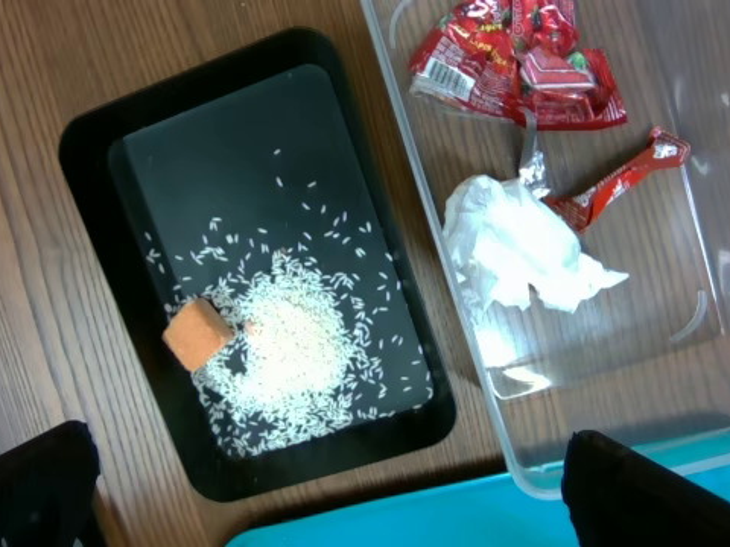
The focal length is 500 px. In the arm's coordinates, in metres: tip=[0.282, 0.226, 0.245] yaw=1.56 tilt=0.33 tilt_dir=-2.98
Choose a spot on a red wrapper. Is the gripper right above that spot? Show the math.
Red wrapper: pixel (473, 52)
Spot straight below the gripper: (352, 277)
Offset right in the picture ≈ 0.072 m
Offset up in the picture ≈ 0.142 m
Picture right, in the arm's axes = (cos(yaw), sin(yaw)) = (cos(1.56), sin(1.56)) = (0.011, 1.000)
Picture up, in the arm's axes = (-sin(yaw), cos(yaw)) = (-1.000, 0.011)
Move = offset right · picture right + offset up · picture up = 0.072 · (0.011, 1.000) + 0.142 · (-1.000, 0.011) = (-0.141, 0.074) m
Target = tip + move = (0.282, 0.226) + (-0.141, 0.074) = (0.141, 0.300) m
Length of the move = √((-0.141)² + 0.074²) = 0.159 m
Lined up (within 0.02 m)? 0.159 ≥ 0.02, so no
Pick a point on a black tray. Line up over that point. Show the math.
Black tray: pixel (142, 143)
Spot straight below the gripper: (352, 277)
Offset right in the picture ≈ -0.145 m
Offset up in the picture ≈ 0.089 m
Picture right, in the arm's axes = (cos(yaw), sin(yaw)) = (cos(1.56), sin(1.56)) = (0.011, 1.000)
Picture up, in the arm's axes = (-sin(yaw), cos(yaw)) = (-1.000, 0.011)
Move = offset right · picture right + offset up · picture up = -0.145 · (0.011, 1.000) + 0.089 · (-1.000, 0.011) = (-0.091, -0.144) m
Target = tip + move = (0.282, 0.226) + (-0.091, -0.144) = (0.191, 0.082) m
Length of the move = √((-0.091)² + (-0.144)²) = 0.170 m
Lined up before the move (within 0.02 m)? 0.170 ≥ 0.02, so no
